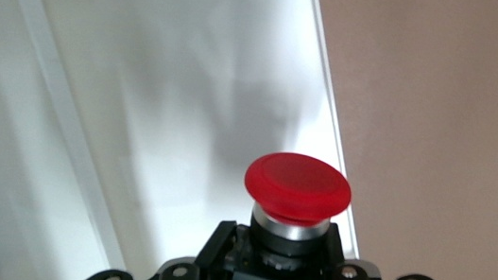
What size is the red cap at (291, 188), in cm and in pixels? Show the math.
Physical size ~ 3.8 cm
Opposite edges: (245, 181), (349, 197)
Size in pixels = sqrt((349 - 245)**2 + (197 - 181)**2) = 105 px
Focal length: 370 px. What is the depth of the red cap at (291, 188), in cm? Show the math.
Distance = focal length * physical size / size in pixels = 370 * 3.8 / 105 = 13.4 cm
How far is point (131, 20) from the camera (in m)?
0.205
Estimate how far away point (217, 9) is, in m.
0.208
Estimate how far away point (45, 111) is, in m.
0.210
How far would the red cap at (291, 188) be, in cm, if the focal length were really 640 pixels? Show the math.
Distance = focal length * physical size / size in pixels = 640 * 3.8 / 105 = 23.2 cm
